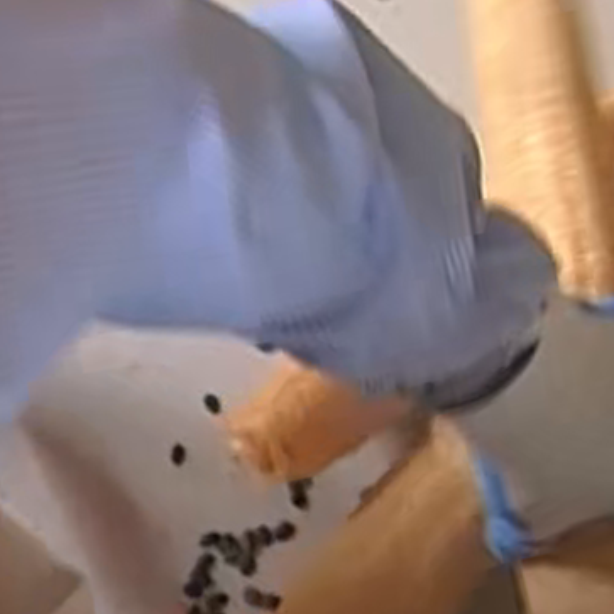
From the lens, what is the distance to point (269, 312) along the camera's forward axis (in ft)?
1.314

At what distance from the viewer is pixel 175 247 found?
0.369 meters

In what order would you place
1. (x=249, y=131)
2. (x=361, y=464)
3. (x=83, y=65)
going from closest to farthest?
(x=83, y=65) < (x=249, y=131) < (x=361, y=464)

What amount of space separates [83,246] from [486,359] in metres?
0.156

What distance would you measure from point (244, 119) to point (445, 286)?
0.287 feet

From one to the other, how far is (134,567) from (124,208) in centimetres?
45.4

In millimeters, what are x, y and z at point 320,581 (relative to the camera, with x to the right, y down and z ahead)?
(7, 135, 684)

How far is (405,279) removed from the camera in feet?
1.324

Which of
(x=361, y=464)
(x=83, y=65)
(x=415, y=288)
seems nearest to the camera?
(x=83, y=65)

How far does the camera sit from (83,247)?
0.324 m

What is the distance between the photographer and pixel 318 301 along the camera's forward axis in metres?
0.401

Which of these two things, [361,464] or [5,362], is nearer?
[5,362]

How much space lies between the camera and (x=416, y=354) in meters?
0.417

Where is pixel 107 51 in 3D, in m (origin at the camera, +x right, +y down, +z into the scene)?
(-0.043, -0.055, 0.293)

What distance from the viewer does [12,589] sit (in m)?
0.481

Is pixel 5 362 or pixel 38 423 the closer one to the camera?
pixel 5 362

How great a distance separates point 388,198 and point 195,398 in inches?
15.47

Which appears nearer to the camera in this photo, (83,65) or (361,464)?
(83,65)

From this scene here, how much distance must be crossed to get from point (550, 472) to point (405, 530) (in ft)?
0.634

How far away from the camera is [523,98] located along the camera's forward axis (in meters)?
0.655

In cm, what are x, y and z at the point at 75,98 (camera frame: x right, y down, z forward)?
(-4.9, -4.4, 28.8)

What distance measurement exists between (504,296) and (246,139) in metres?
0.113

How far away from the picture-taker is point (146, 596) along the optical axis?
75.1cm
